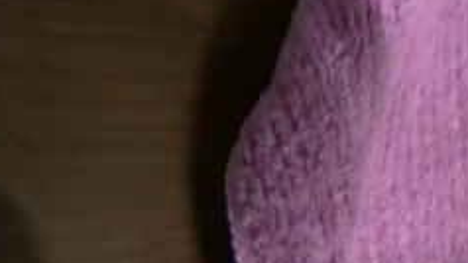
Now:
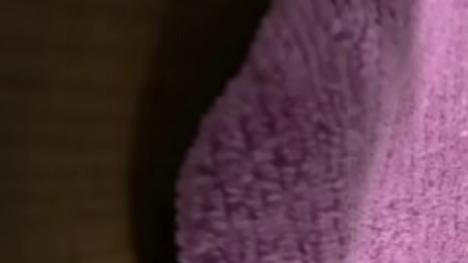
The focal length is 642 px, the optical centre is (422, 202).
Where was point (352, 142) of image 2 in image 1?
[355, 136]
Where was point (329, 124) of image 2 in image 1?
[337, 123]
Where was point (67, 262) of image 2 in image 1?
[142, 234]
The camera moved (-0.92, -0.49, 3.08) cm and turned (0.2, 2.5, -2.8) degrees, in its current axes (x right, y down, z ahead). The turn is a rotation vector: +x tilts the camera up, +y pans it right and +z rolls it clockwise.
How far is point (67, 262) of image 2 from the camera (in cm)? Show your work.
Match in image 1: (142, 234)
Lens distortion: small
With the camera's turn undone = (142, 234) rotated by (-0.2, -2.5, 2.8) degrees = (107, 222)
Shift in x = 107 - 67 = 40 px
Pixels from centre = 107 - 422 = -315 px
Depth = (focal length · move right - pixels from centre · move ahead) / shift = (642 · (-0.92) - (-315) · 3.08) / 40 = (-590.64 - (-970.2)) / 40 = 379.56 / 40 = 9.5 cm
